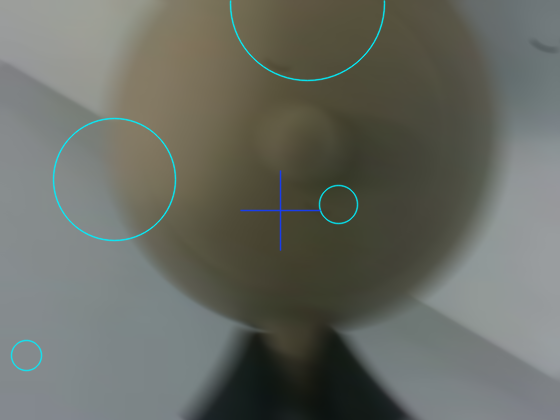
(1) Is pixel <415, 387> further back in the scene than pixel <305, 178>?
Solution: yes
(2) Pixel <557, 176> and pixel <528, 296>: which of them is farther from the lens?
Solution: pixel <528, 296>
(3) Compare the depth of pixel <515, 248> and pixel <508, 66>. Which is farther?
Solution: pixel <515, 248>
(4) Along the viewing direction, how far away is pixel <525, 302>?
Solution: about 28.9 cm
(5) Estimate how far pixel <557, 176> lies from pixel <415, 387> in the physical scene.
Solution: about 18.7 cm
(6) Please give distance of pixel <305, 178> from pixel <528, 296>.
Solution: about 23.1 cm
